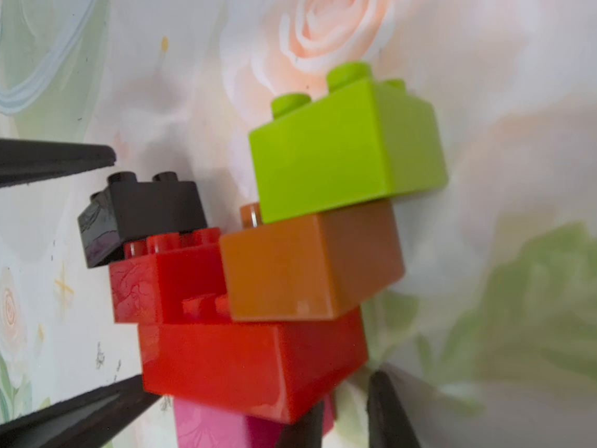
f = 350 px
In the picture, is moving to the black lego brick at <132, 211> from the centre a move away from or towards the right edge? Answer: away from
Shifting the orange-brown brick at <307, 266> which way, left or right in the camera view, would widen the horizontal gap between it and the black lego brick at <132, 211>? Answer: right
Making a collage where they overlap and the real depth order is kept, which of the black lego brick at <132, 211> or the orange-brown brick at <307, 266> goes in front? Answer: the orange-brown brick
